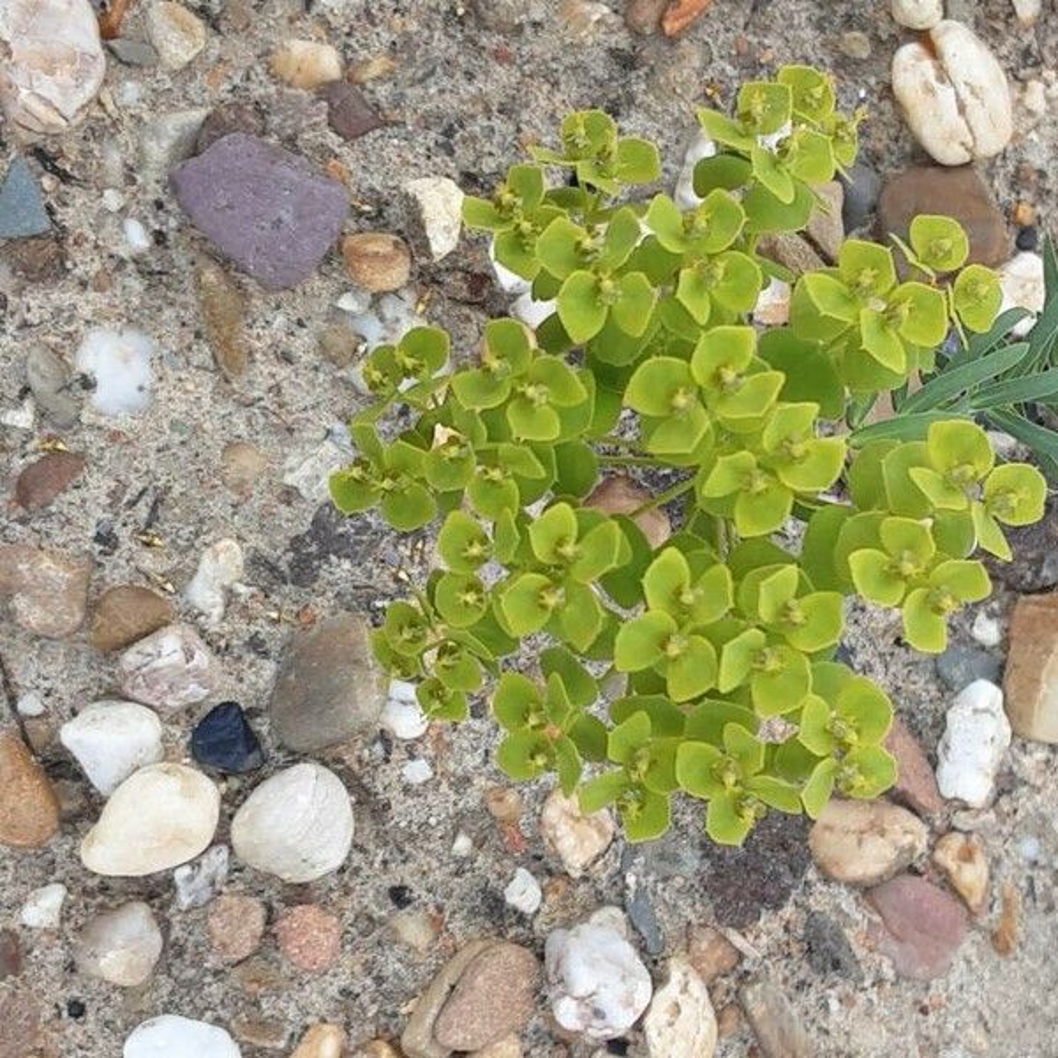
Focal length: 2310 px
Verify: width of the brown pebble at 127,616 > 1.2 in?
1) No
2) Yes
1
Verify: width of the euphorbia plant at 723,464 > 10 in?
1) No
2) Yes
1
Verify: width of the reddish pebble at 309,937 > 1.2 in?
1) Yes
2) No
2
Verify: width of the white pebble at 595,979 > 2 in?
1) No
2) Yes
1
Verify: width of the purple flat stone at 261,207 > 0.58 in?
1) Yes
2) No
1
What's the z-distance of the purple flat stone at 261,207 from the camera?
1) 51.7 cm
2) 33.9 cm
1
